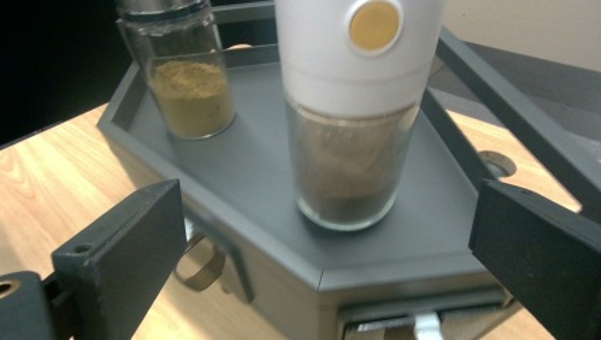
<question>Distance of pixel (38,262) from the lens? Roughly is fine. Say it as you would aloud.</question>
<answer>thirty centimetres</answer>
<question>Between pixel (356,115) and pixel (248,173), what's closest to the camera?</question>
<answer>pixel (356,115)</answer>
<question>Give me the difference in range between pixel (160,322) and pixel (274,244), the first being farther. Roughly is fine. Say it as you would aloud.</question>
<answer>eleven centimetres</answer>
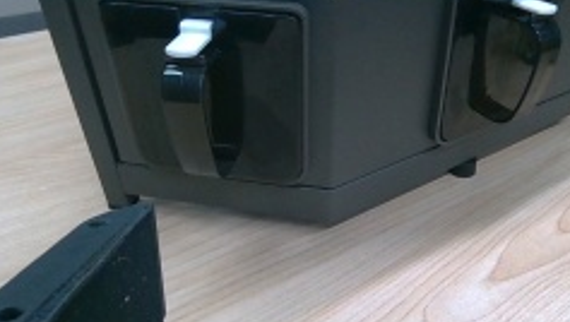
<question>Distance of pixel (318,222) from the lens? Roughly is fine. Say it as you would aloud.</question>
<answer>twenty-five centimetres</answer>
